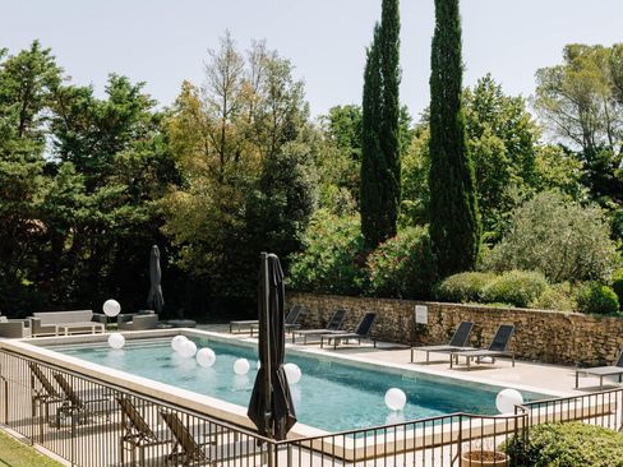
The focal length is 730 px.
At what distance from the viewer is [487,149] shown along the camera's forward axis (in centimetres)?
3174

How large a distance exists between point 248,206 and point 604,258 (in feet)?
42.7

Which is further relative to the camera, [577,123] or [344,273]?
[577,123]

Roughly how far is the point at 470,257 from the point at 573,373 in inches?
292

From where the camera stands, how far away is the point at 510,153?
33718 millimetres

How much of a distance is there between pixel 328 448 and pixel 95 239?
24763 millimetres

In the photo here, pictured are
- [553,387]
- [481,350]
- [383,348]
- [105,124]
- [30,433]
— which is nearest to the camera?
[30,433]

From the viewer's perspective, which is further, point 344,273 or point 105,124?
point 105,124

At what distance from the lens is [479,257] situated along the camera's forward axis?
23290 millimetres

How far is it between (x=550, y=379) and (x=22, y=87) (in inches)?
1001

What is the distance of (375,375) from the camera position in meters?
16.8

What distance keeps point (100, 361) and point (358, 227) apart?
36.1 feet

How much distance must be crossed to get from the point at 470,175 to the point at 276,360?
52.6ft

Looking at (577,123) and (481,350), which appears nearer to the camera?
(481,350)

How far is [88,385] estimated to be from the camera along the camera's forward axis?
12828mm

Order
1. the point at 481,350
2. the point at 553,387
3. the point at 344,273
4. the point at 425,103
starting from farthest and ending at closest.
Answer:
the point at 425,103, the point at 344,273, the point at 481,350, the point at 553,387

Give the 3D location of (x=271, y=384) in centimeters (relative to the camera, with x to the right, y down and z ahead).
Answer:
(-45, 170, 817)

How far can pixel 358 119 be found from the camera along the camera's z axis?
176 feet

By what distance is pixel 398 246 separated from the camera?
2335 centimetres

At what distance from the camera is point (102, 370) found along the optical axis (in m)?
15.8

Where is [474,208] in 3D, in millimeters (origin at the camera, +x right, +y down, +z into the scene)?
(5128, -785, 22934)

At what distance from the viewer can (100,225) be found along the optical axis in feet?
101

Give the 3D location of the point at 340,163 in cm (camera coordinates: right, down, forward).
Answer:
(155, -374, 3951)
